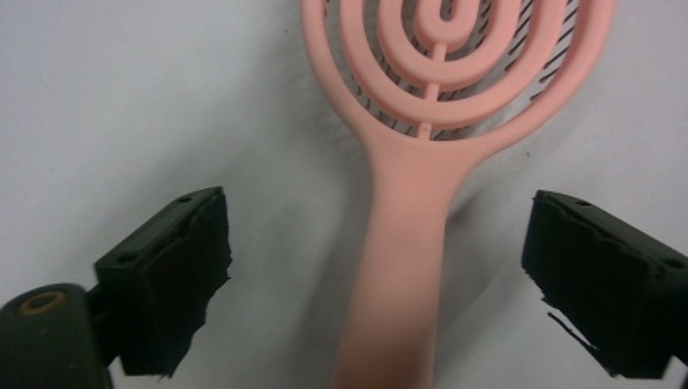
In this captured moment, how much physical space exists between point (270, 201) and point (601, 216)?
3.53 inches

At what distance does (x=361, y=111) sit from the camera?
0.296 ft

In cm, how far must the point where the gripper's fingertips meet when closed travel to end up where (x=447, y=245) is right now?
2.5

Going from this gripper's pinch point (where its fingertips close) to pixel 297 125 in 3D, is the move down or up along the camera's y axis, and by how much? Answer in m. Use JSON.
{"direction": "up", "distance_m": 0.031}

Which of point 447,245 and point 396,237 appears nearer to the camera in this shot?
point 396,237

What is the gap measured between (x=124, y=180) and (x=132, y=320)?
0.247 ft

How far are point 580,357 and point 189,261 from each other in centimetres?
11.7

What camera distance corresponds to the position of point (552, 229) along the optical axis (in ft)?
0.265

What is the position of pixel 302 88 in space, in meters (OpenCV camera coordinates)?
(-0.014, -0.036, 0.119)

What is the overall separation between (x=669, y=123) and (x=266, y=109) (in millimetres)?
130

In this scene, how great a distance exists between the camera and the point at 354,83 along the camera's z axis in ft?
0.383

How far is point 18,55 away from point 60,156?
40 millimetres

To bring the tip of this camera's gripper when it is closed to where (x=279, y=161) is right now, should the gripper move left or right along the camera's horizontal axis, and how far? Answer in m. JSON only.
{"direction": "left", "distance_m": 0.031}

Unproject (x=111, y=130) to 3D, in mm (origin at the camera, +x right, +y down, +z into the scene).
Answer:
(-81, -22, 121)

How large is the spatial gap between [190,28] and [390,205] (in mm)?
95

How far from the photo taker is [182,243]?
0.071 m

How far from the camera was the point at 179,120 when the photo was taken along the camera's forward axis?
0.120m

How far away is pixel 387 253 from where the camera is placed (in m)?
0.088

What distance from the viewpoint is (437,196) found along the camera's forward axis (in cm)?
9.0

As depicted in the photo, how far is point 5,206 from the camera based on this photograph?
0.121 meters

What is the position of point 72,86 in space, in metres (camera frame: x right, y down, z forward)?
(-0.096, -0.038, 0.123)

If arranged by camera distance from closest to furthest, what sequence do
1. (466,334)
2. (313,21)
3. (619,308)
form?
(619,308) < (313,21) < (466,334)

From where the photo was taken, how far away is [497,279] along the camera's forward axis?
11.1cm

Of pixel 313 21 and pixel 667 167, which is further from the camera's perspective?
pixel 667 167

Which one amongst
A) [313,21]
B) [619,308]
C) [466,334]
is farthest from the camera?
[466,334]

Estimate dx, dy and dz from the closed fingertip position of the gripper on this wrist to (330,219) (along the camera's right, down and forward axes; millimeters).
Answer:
(-14, 1, 2)

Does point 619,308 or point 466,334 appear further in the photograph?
point 466,334
